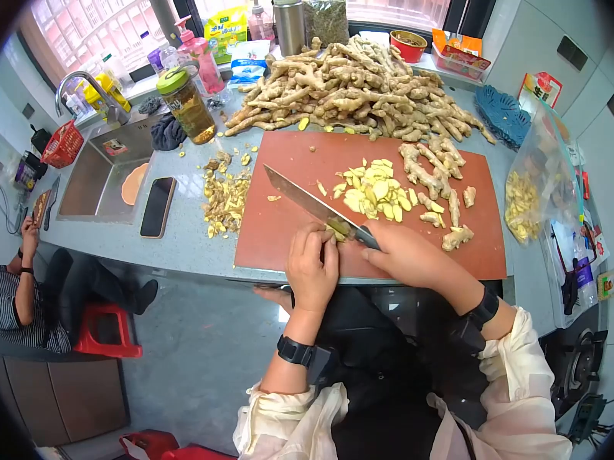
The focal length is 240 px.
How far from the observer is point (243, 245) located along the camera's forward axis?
408mm

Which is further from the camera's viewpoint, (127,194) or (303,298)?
(127,194)

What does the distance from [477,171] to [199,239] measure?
0.615 meters

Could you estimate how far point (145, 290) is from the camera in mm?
1171

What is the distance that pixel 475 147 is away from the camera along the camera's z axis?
1.511ft

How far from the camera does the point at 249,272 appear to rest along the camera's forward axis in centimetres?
40.5

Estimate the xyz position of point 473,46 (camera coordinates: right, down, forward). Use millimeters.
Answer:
(564, -628, 459)

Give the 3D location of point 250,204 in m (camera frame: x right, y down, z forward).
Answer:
(-0.108, -0.048, 0.438)

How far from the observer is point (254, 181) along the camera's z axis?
1.487 ft

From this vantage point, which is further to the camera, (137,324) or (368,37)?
(137,324)

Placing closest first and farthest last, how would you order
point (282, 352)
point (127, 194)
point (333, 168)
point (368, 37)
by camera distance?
point (282, 352) < point (333, 168) < point (368, 37) < point (127, 194)

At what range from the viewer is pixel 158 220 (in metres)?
0.447

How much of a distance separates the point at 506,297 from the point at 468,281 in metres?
0.276

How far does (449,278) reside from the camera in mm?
246

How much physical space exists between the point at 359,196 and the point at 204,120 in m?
0.415

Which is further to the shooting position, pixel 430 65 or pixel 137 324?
pixel 137 324

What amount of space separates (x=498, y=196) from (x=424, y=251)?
35.1cm

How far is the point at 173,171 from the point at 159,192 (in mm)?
66

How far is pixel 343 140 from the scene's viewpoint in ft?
1.526

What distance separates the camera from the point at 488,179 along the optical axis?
40.9 cm

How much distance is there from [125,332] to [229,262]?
1.319m

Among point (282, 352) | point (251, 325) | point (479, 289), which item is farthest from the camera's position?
point (251, 325)

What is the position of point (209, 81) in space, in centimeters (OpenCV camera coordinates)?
(-28.5, -42.4, 53.6)
